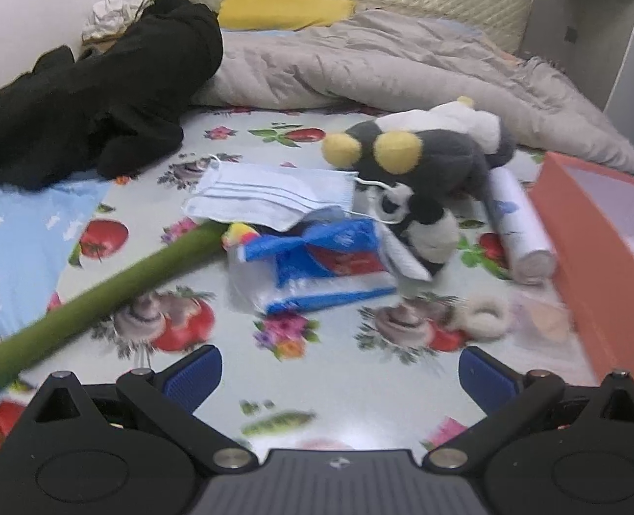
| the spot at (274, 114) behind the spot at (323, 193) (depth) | 28.1 cm |
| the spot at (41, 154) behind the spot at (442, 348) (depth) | 12.0 cm |
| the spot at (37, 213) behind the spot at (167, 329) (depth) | 10.7 cm |
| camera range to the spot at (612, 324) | 28.2 cm |
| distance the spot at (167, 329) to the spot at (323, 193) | 21.3 cm |
